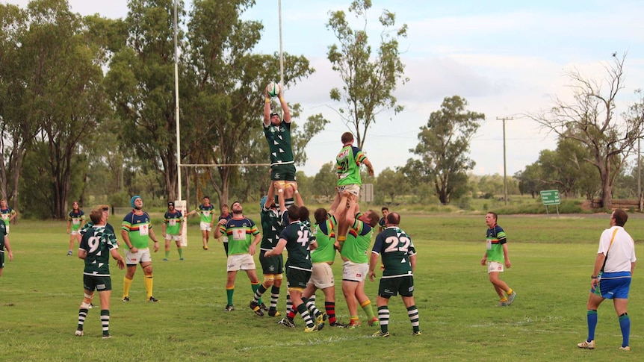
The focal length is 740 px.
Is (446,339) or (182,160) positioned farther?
(182,160)

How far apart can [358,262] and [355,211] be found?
1245 mm

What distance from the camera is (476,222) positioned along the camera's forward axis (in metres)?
59.4

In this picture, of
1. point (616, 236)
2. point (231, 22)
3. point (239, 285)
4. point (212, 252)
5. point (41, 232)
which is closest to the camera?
point (616, 236)

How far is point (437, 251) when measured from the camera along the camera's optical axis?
112ft

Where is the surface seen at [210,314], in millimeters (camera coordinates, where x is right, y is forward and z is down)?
(-2299, 15180, 2753)

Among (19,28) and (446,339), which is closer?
(446,339)

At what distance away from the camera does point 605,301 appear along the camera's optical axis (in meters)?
16.9

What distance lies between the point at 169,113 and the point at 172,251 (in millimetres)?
33612

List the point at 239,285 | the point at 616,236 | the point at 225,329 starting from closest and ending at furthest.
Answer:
the point at 616,236 < the point at 225,329 < the point at 239,285

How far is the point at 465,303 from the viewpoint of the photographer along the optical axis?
16.7 meters

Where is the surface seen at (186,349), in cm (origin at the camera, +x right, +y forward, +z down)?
(-214, 1164, 267)

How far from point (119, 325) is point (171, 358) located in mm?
3267

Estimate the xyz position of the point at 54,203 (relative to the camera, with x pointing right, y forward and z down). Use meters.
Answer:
(-28.82, 79.56, 2.42)

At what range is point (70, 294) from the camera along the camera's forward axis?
18.4 meters

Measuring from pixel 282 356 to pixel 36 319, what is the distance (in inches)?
234

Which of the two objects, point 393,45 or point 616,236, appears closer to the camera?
point 616,236

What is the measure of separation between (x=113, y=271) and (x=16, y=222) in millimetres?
52017

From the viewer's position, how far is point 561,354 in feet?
36.3

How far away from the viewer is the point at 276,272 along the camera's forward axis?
49.5 feet

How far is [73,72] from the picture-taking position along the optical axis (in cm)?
7119

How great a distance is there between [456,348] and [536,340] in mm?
1566

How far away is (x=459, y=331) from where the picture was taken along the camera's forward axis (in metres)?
13.1
